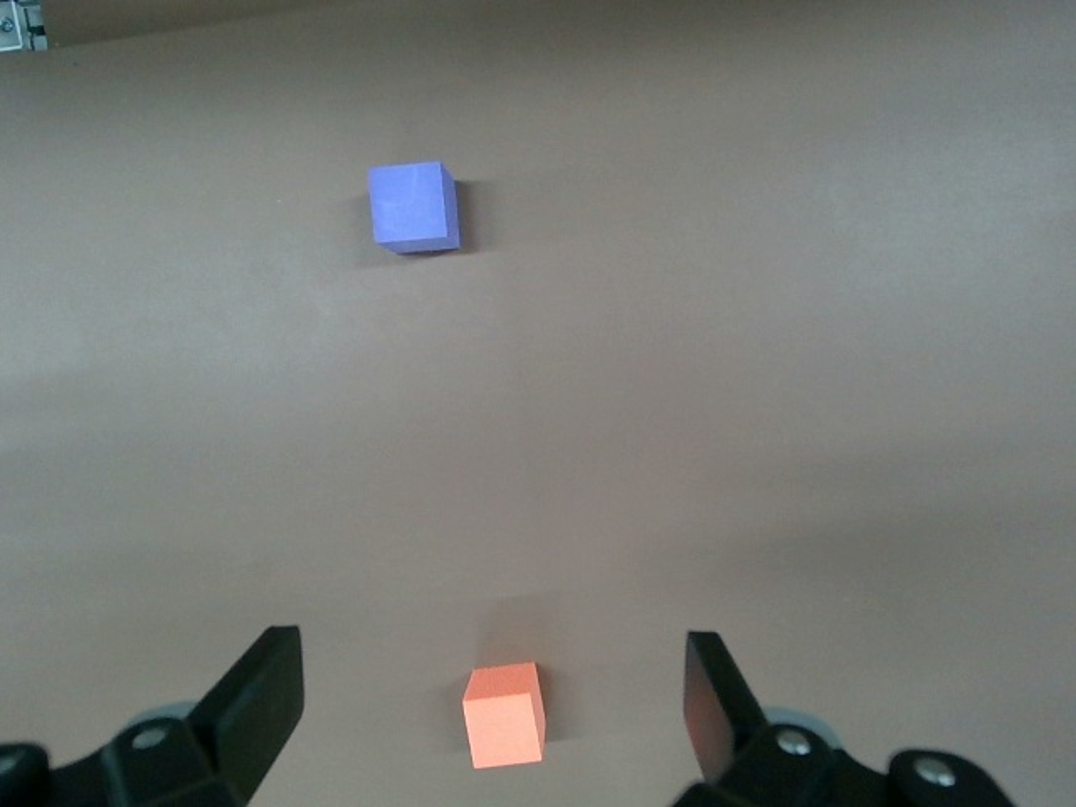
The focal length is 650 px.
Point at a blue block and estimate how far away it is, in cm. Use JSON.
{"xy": [412, 197], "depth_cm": 51.3}
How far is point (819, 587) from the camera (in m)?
0.594
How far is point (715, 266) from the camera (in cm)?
56.9
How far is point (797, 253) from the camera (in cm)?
56.5
